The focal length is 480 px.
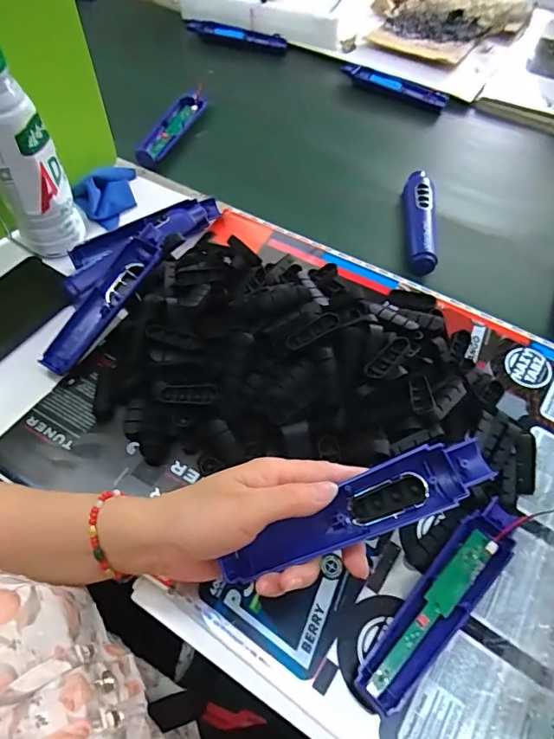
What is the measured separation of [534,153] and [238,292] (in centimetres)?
56.0

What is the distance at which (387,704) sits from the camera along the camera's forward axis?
307mm

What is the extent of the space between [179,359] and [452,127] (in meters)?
0.600

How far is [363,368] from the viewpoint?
38.9 centimetres

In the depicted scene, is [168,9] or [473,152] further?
[168,9]

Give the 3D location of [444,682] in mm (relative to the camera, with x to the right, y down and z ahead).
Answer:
(112, 209, 324)

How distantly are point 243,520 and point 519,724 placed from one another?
0.228 metres

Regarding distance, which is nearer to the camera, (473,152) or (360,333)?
(360,333)

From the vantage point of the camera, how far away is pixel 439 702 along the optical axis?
317 mm

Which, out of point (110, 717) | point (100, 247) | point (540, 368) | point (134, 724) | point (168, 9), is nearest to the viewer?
point (110, 717)

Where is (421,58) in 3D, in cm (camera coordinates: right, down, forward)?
(24.7, -53.1, 82.5)

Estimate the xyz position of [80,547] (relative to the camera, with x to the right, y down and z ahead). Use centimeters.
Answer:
(-12.6, 11.4, 30.9)

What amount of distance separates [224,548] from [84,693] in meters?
0.096

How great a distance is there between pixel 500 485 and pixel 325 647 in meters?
0.185

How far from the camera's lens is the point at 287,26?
0.847 m

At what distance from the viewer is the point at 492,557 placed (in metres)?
0.357

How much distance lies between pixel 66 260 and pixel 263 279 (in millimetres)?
236

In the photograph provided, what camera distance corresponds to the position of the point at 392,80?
78.0 cm

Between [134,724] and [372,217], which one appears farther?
[372,217]

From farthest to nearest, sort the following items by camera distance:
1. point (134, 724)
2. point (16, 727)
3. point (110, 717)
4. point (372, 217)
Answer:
1. point (372, 217)
2. point (134, 724)
3. point (110, 717)
4. point (16, 727)

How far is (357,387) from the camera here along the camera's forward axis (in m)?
0.388

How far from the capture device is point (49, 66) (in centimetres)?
45.5

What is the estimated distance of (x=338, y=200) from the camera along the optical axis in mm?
643
